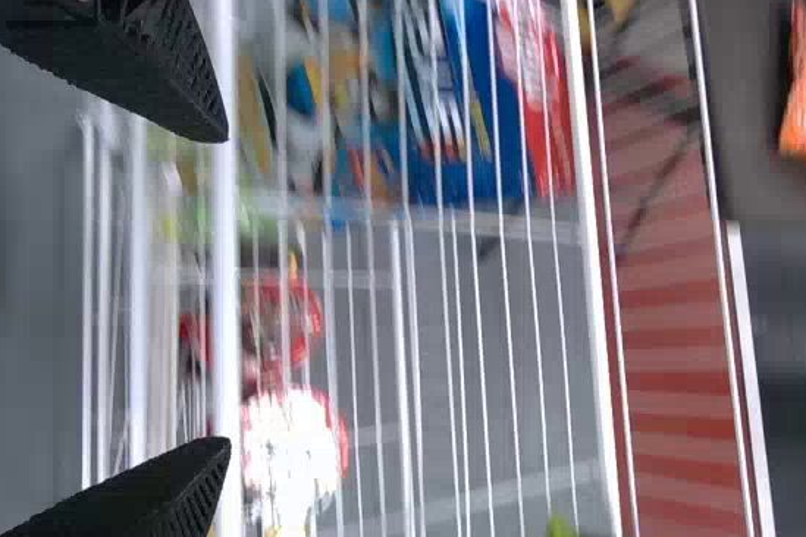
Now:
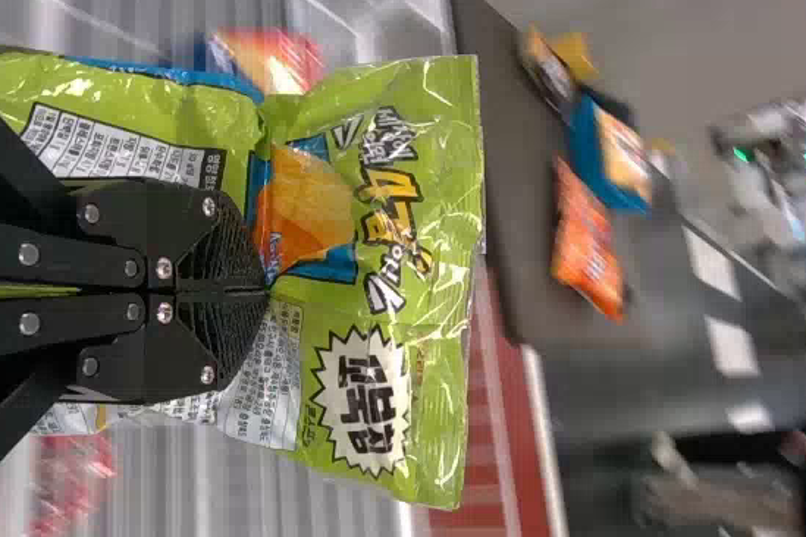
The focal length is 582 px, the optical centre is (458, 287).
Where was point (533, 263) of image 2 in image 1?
[754, 130]
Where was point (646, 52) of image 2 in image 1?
out of view
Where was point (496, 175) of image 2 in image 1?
[712, 24]
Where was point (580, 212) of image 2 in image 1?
out of view
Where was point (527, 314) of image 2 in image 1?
[742, 188]
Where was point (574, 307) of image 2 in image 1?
[802, 183]
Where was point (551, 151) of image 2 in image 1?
out of view
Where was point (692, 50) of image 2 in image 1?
out of view
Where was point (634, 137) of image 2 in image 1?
out of view
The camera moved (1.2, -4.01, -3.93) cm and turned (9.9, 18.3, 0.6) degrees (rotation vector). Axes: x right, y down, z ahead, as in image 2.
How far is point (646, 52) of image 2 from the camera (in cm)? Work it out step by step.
Same point in image 1: out of view, so can't triangulate
Depth ≈ 162.5 cm
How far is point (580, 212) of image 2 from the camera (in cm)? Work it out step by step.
Same point in image 1: out of view, so can't triangulate
Depth ≈ 126.7 cm
